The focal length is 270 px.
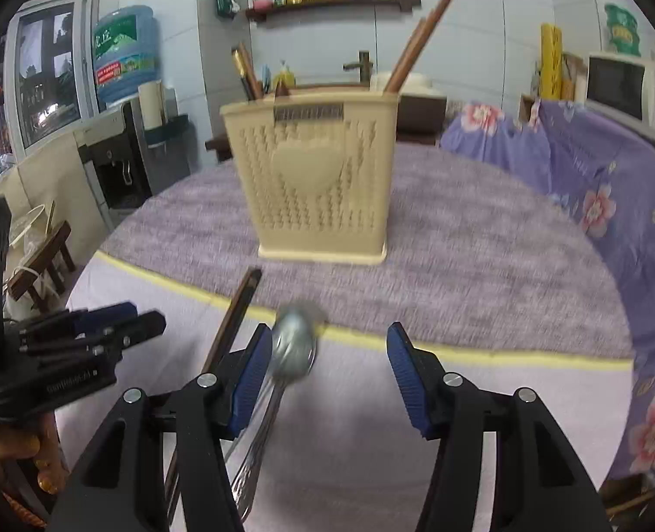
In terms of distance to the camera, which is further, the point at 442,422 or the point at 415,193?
the point at 415,193

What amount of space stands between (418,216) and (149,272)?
0.349 metres

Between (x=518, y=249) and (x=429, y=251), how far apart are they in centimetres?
12.0

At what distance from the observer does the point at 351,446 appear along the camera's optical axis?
13.5 centimetres

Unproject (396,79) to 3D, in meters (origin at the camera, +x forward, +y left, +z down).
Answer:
(0.153, -0.050, -0.134)

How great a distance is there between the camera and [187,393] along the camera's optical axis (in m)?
0.068

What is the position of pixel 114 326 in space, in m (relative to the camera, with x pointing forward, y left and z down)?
(0.120, 0.129, 0.037)

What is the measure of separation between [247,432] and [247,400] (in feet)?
0.302

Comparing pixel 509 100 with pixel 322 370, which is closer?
pixel 322 370

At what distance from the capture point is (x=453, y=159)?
0.488 metres

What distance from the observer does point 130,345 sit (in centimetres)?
12.4

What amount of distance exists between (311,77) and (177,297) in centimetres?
120.0

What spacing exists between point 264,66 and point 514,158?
45.18 inches

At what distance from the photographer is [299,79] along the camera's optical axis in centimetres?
103.2

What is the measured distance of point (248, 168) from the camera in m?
0.214

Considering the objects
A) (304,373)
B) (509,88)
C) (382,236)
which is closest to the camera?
(304,373)

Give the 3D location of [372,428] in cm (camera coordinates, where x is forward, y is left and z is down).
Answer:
(14.3, -2.8, 10.2)

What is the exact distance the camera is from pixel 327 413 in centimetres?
15.3

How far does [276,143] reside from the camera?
0.635ft

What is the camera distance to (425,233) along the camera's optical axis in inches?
11.66

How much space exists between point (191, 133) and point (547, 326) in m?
1.205

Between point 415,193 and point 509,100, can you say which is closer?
point 415,193

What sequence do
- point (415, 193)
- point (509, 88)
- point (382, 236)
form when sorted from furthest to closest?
point (509, 88) > point (415, 193) > point (382, 236)
